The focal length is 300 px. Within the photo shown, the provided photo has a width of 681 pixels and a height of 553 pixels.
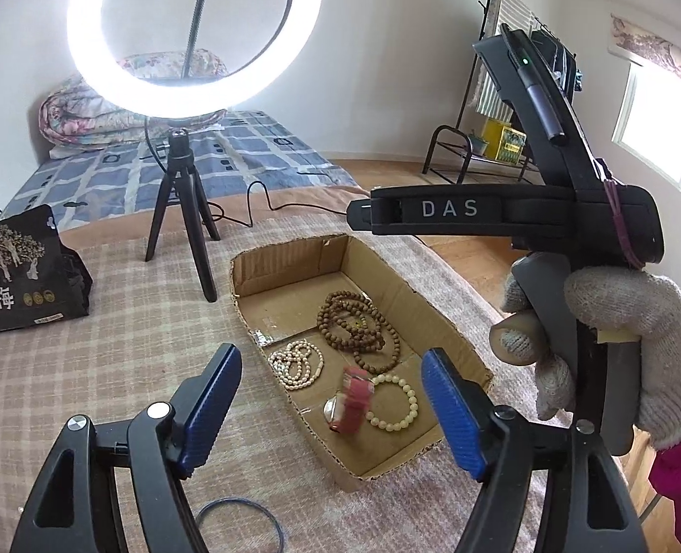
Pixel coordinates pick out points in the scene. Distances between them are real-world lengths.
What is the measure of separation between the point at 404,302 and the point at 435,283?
12.9 centimetres

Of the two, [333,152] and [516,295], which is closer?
[516,295]

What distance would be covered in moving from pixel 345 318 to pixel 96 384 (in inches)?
11.67

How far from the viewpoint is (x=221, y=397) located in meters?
0.09

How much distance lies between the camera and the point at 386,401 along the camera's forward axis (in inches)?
11.04

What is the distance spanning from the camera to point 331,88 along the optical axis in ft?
5.04

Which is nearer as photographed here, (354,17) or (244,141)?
(244,141)

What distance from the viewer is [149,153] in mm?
745

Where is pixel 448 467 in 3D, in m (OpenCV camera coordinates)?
(0.105, 0.183, 0.235)

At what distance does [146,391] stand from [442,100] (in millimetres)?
2354

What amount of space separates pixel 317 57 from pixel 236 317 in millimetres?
1630

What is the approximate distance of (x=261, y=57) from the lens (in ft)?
0.82

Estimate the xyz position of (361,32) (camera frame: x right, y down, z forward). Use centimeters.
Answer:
(14.0, -140.9, 133.7)

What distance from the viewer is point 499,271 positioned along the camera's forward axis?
3.863 feet

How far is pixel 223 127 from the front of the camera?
41.64 inches

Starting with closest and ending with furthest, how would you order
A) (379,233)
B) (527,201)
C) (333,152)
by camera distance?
(527,201) → (379,233) → (333,152)

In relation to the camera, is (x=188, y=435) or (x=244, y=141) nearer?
(x=188, y=435)

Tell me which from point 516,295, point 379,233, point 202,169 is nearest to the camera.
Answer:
point 379,233

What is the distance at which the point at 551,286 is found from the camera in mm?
122

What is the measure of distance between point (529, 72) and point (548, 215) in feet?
0.20

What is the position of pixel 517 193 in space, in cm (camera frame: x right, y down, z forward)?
(6.4, -2.9, 9.3)

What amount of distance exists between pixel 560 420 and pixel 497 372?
0.391 ft

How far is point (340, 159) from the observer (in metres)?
1.87
